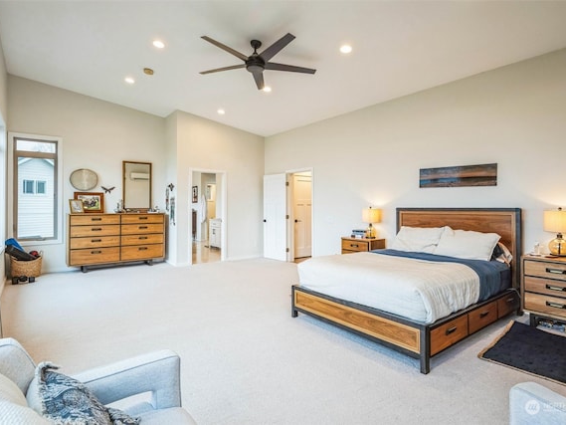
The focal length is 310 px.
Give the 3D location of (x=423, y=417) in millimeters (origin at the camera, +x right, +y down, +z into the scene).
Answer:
(846, 1236, 1894)

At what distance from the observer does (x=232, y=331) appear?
314 centimetres

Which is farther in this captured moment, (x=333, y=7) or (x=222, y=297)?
(x=222, y=297)

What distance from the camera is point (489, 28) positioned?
322cm

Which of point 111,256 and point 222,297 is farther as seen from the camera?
point 111,256

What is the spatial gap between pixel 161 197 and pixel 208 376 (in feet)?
17.9

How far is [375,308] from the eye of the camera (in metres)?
2.75

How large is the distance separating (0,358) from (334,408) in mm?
1753

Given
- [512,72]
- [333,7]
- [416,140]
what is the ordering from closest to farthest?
[333,7] < [512,72] < [416,140]

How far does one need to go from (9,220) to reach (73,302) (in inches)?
105

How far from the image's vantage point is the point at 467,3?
2.90 metres

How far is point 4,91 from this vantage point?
4952mm

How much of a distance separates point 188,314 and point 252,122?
4511 millimetres

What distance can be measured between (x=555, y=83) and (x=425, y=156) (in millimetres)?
1652

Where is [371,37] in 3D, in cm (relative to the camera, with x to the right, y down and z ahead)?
(99, -196, 350)

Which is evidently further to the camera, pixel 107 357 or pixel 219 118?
pixel 219 118

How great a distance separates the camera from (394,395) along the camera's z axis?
2110 millimetres

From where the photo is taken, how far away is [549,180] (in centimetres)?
369

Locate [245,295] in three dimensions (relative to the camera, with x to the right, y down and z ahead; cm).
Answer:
(-54, 117, 443)

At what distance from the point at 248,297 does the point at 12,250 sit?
4092 mm

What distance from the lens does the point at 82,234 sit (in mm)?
5766

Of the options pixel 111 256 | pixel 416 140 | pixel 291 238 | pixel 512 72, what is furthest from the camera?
pixel 291 238

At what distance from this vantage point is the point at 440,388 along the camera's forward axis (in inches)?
86.3
